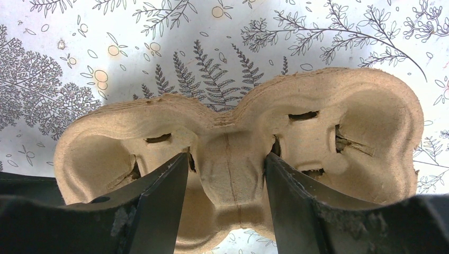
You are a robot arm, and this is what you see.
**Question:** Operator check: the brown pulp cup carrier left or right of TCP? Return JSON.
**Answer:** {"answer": "right"}

